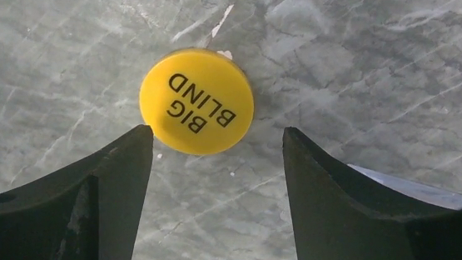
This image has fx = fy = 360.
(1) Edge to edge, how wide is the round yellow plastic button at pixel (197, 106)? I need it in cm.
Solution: 4.9 cm.
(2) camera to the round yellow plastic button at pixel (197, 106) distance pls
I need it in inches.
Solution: 6.2 in.
